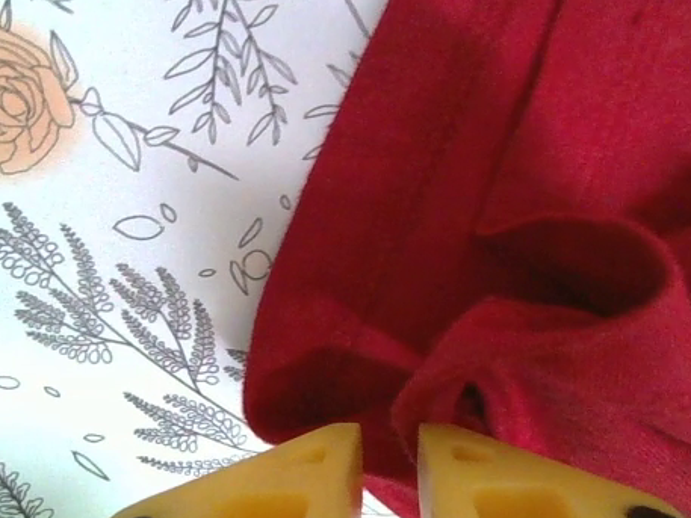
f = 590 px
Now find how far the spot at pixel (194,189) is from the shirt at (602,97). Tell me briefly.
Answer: I get 8.8 cm.
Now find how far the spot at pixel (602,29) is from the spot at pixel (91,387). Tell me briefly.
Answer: I get 12.9 cm.
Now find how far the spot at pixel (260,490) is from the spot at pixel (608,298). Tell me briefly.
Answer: I get 8.5 cm.
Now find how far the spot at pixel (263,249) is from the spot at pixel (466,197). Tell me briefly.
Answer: I get 4.4 cm.
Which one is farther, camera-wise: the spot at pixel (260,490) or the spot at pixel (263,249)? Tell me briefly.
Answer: The spot at pixel (263,249), I'd say.
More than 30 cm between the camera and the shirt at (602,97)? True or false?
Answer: False
